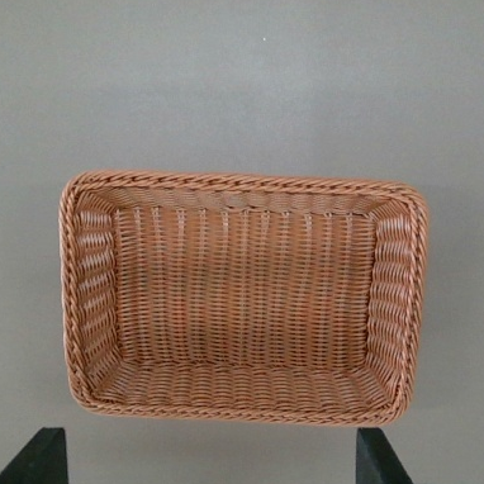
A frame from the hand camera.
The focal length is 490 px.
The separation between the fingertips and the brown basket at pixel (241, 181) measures 315 mm.
